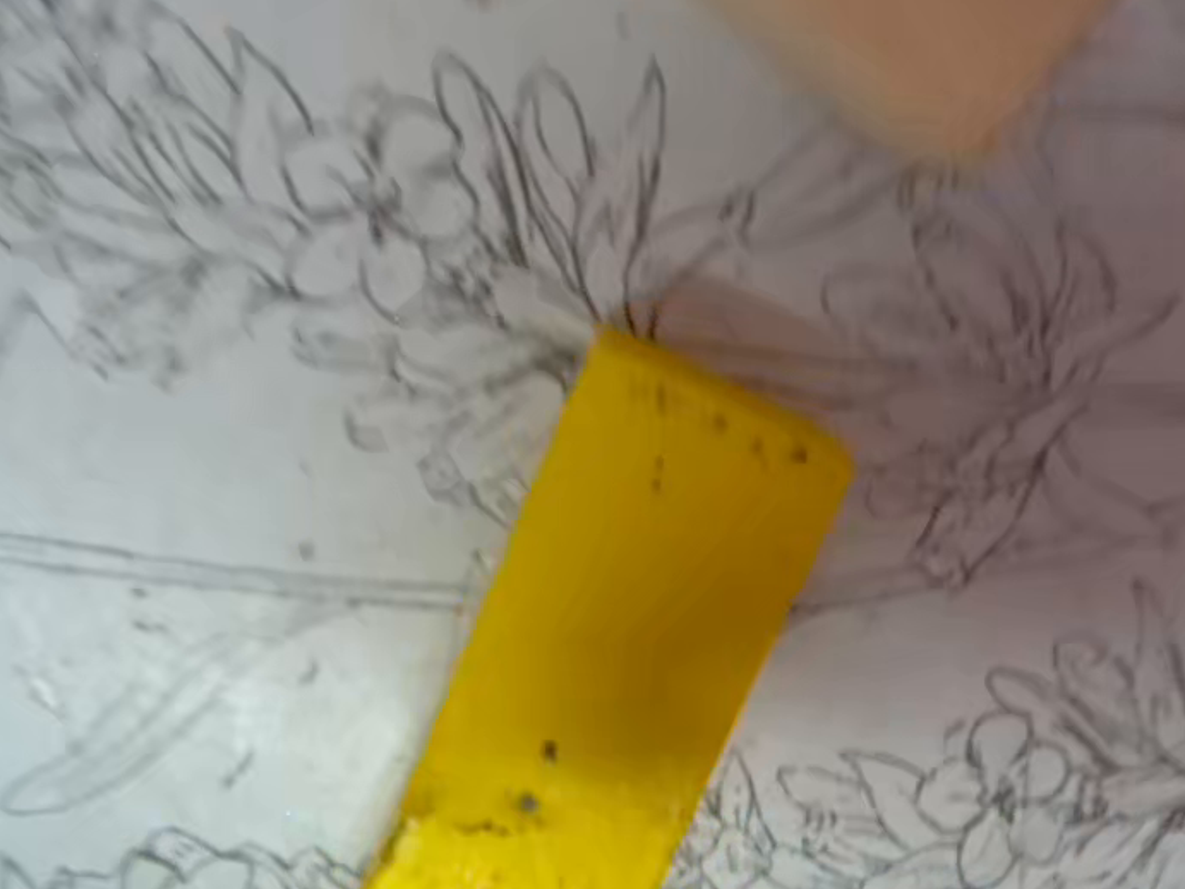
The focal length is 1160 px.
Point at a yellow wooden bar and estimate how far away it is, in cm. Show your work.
Location: (683, 500)
Edges: (442, 706), (690, 819)
Span in pixels = sqrt((690 - 442)^2 + (819 - 706)^2) = 273 px
Physical span ≈ 3.0 cm
Depth = focal length * physical span / span in pixels = 1160 * 3.0 / 273 = 12.7 cm
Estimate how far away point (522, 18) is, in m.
0.12
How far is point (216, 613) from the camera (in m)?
0.14
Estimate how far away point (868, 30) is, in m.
0.10
